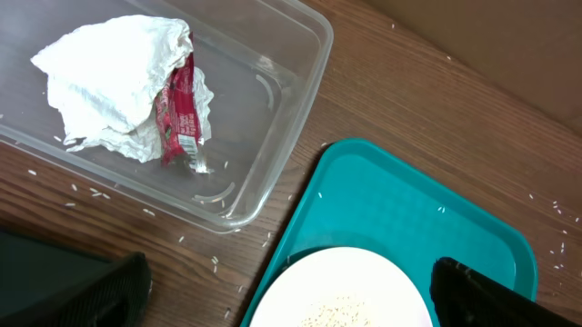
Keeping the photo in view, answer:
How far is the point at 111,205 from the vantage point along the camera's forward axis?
0.258 metres

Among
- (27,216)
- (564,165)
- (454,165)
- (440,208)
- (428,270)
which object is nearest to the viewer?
(27,216)

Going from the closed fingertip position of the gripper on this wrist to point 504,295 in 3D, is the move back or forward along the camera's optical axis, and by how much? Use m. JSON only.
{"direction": "back", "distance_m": 0.028}

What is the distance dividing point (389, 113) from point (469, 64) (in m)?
0.165

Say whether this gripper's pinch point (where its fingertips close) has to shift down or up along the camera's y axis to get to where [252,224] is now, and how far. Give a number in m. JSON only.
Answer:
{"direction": "down", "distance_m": 0.025}

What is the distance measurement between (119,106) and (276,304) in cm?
21.3

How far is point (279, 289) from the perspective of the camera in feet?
0.860

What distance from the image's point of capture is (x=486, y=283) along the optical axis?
0.241 ft

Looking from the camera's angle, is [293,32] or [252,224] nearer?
[293,32]

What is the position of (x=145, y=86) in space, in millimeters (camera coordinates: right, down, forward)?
(-117, -62, 236)

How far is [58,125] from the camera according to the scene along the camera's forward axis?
0.844ft

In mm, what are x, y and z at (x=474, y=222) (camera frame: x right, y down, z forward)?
(224, 71, 360)

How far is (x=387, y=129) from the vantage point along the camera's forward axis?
36.1 centimetres

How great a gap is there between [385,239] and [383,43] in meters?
0.254

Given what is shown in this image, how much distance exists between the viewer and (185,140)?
265 mm

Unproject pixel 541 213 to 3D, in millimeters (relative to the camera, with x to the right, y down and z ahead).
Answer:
(341, 67, 399)

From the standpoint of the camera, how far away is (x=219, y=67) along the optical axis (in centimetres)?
31.3

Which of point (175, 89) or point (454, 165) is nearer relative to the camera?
point (175, 89)

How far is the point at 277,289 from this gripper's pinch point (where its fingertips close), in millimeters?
183

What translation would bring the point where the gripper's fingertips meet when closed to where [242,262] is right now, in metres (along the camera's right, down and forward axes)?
(-0.046, 0.058, 0.182)

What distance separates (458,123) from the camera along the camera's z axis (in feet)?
1.299

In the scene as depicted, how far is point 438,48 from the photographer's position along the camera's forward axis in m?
0.416

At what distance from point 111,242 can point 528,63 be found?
0.523 m

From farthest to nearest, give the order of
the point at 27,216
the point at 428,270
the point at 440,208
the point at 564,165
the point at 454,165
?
1. the point at 564,165
2. the point at 454,165
3. the point at 440,208
4. the point at 428,270
5. the point at 27,216

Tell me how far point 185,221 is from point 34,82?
183 millimetres

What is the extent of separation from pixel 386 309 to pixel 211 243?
18.5 cm

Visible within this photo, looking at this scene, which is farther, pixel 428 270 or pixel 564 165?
pixel 564 165
